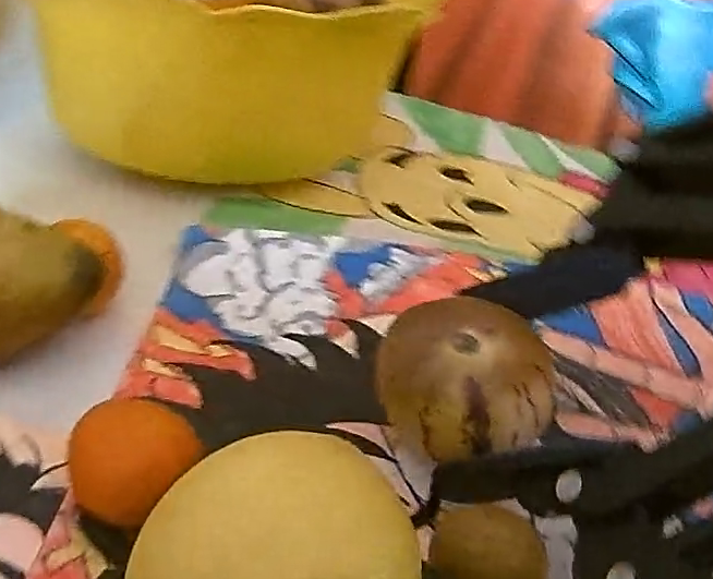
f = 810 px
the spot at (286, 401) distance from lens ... 244 mm
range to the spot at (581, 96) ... 757 mm
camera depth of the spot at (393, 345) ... 219 mm
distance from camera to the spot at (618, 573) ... 160 mm
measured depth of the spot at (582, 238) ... 213 mm
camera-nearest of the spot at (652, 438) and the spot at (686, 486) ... The spot at (686, 486)
